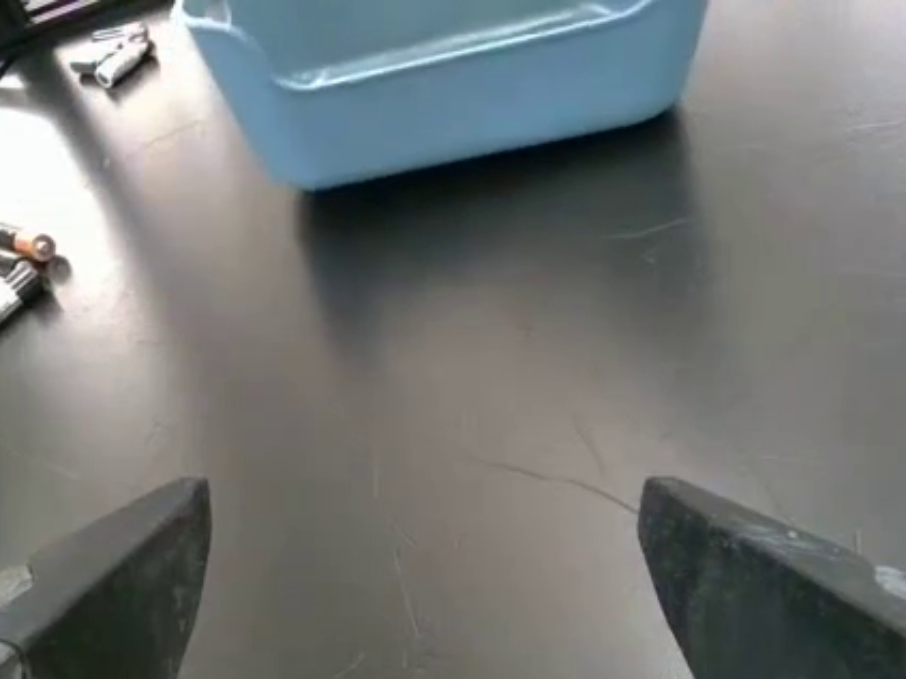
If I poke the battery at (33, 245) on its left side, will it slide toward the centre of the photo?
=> yes
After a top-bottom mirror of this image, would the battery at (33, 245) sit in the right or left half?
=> left
